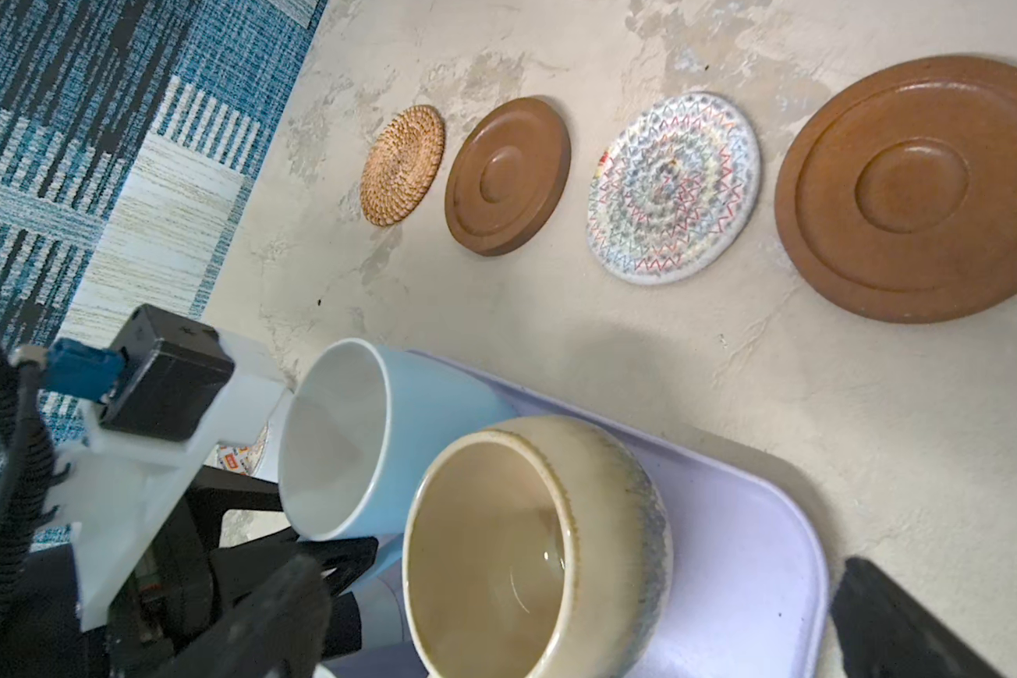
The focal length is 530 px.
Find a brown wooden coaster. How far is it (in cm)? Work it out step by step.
Position in the image: (934, 170)
Edge pixels: (880, 71), (986, 307)
Size in pixels = √((986 - 880)² + (307 - 71)²) = 259 px
Actual size ≈ 10.9 cm
Distance from the camera = focal length × actual size / size in pixels = 530 × 10.9 / 259 = 22.3 cm
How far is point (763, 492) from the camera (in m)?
0.23
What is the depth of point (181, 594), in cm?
18.3
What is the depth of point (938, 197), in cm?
21.8
